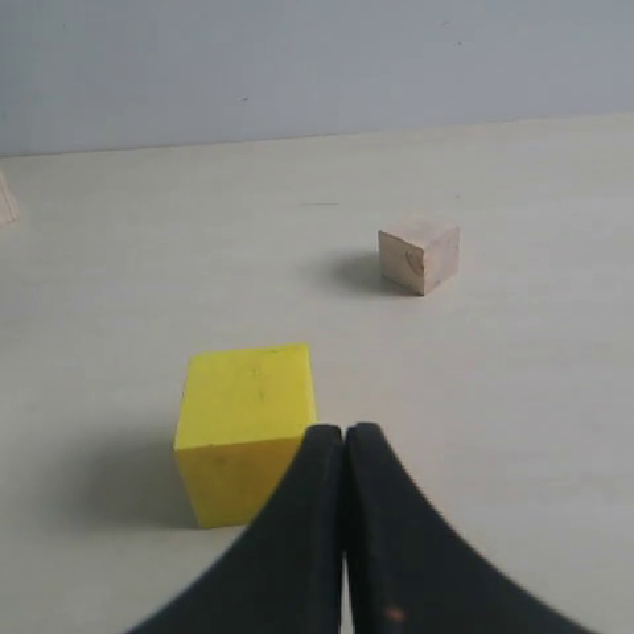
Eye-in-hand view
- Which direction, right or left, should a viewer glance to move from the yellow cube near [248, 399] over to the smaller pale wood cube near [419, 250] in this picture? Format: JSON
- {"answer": "right"}
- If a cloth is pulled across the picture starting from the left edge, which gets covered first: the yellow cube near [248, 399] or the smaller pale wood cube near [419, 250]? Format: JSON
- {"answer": "the yellow cube"}
